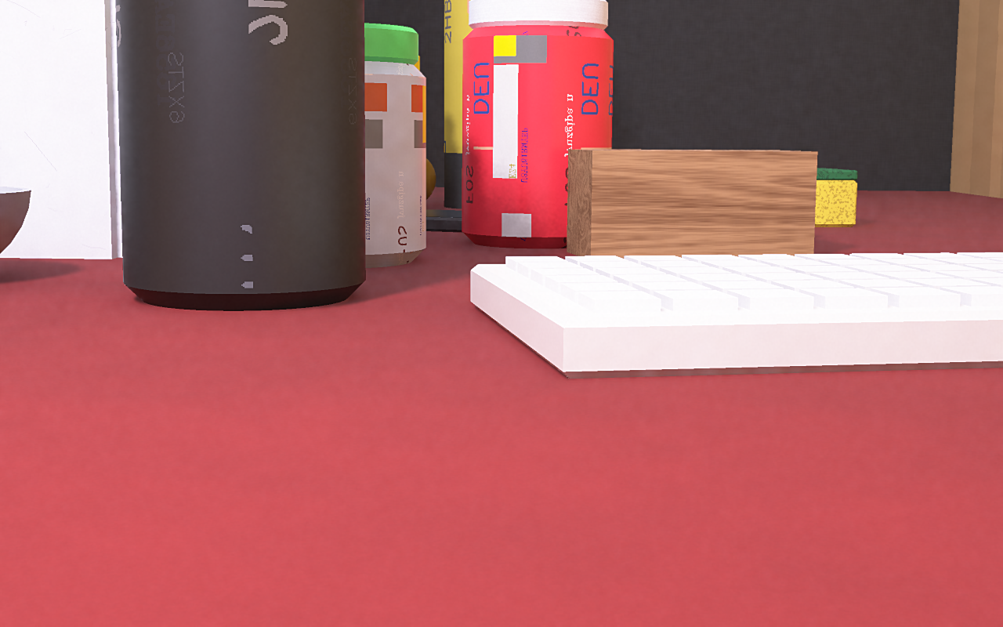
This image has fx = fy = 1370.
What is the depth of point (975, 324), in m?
0.327
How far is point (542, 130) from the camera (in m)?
0.644
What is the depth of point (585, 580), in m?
0.172
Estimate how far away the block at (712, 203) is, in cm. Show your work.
True size ≈ 11.1 cm
Opposite edges: (567, 203), (815, 204)
Size in the image = √((815 − 567)² + (204 − 203)²) = 248 px
Depth = focal length × true size / size in the image = 1370 × 11.1 / 248 = 61.3 cm
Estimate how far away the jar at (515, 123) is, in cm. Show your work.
True size ≈ 7.2 cm
Opposite edges: (462, 123), (611, 124)
Size in the image = √((611 − 462)² + (124 − 123)²) = 149 px
Depth = focal length × true size / size in the image = 1370 × 7.2 / 149 = 66.2 cm
